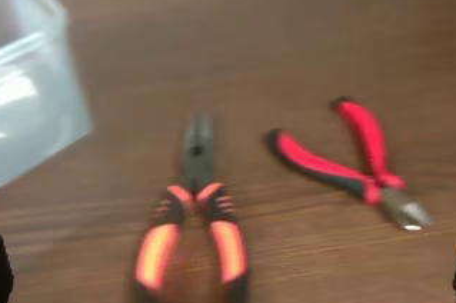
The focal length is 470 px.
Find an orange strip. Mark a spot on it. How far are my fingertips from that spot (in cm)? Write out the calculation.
Where the fingertips would meet: pixel (230, 258), depth ≈ 9.5 cm
Orange strip: pixel (157, 245), depth ≈ 25.3 cm
Forward = object depth − fingertip depth = 25.3 − 9.5 = 15.8 cm
Right of the fingertips ≈ -4.0 cm
Down from the fingertips ≈ 5.1 cm
Distance = √(forward² + right² + down²) = √(15.8² + (-4.0)² + 5.1²) = 17.1 cm
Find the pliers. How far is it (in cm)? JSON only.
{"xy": [376, 189], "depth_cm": 27.6}
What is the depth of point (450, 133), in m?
0.314
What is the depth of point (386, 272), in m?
0.245
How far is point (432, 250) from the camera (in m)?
0.251
